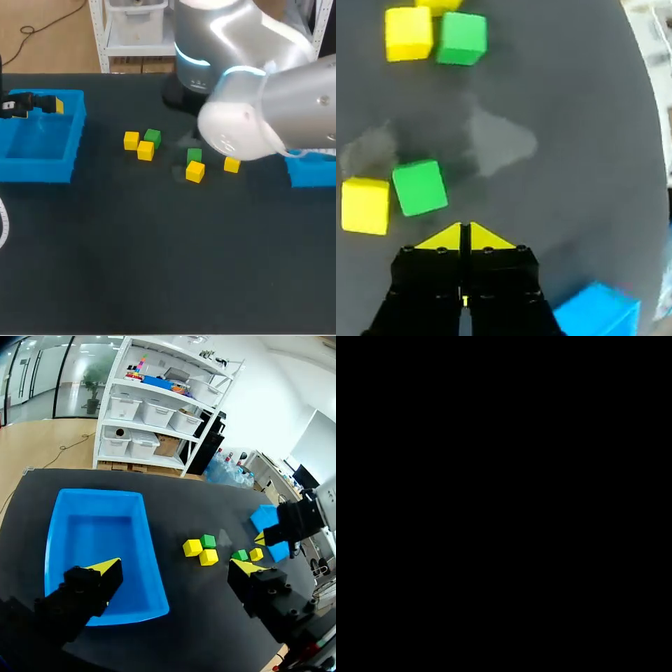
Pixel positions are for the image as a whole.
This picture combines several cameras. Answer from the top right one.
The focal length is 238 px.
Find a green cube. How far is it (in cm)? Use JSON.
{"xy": [420, 188], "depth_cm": 14.0}
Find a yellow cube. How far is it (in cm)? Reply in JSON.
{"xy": [365, 204], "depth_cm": 13.3}
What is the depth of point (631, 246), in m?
0.228
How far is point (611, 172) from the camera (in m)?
0.215
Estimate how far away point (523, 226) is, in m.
0.190
